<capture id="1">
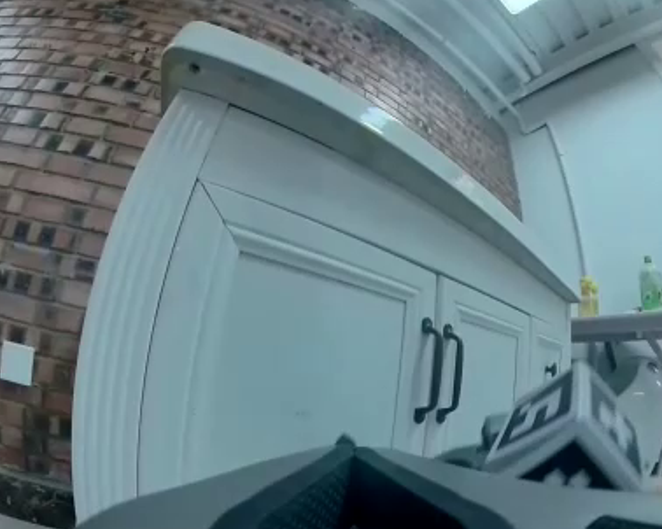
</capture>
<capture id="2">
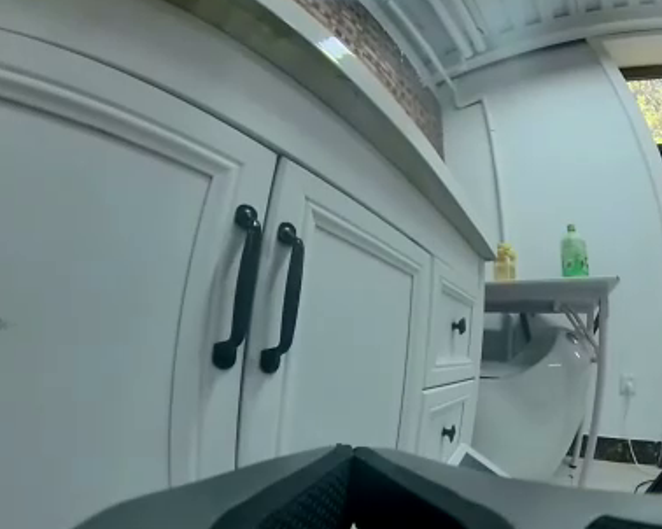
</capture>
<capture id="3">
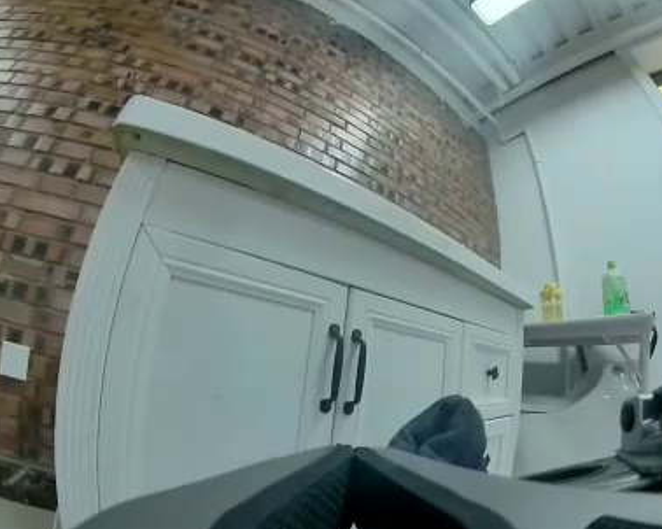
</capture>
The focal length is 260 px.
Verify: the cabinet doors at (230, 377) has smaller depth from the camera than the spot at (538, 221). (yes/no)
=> yes
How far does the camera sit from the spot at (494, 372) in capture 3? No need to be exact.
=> Looks like 55 cm.
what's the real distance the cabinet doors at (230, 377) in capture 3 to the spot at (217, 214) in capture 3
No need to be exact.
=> It comes to 21 cm.
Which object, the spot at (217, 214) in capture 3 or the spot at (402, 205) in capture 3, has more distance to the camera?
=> I'd go with the spot at (402, 205) in capture 3.
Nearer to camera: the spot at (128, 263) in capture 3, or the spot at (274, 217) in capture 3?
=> I'd say the spot at (128, 263) in capture 3.
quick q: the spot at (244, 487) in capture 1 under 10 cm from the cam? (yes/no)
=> yes
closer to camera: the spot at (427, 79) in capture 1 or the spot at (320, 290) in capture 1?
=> The spot at (320, 290) in capture 1 is nearer the lens.
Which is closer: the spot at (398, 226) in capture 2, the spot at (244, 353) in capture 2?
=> I'd say the spot at (244, 353) in capture 2.
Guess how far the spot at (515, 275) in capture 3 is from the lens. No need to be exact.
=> The spot at (515, 275) in capture 3 sits about 160 cm away.
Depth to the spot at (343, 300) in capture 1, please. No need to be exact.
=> Depth: 26 cm.
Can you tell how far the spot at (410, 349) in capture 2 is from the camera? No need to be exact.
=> It's 36 cm away.
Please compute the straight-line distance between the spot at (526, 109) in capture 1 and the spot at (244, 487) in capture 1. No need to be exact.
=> Just about 295 cm.
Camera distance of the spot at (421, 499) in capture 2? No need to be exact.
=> Depth: 5 cm.
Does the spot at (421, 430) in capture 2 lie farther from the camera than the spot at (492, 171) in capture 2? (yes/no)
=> no
